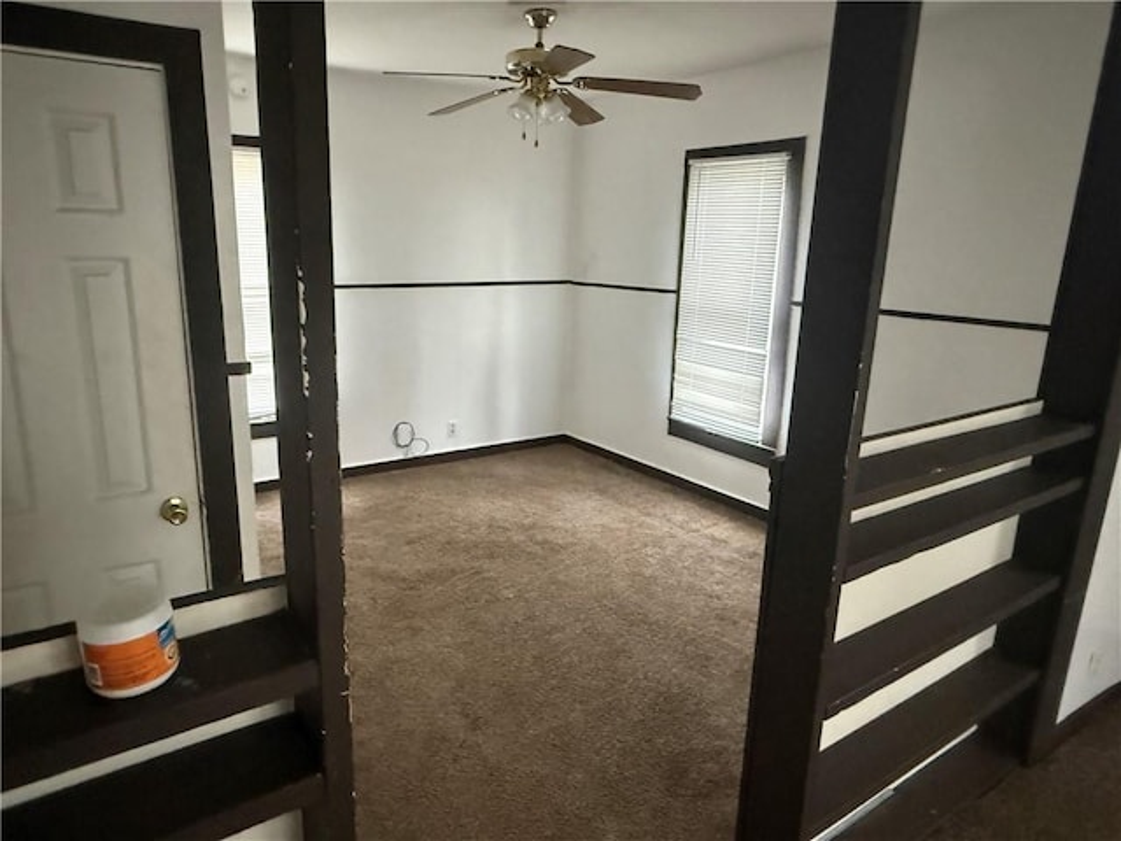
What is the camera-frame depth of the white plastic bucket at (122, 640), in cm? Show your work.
Opposite edges: (126, 585), (126, 698)
True size across the view ≈ 13.9 cm
Size in the image = 698 − 585 = 113 px
Focal length ≈ 740 px
Depth = focal length × true size / size in the image = 740 × 13.9 / 113 = 91.0 cm
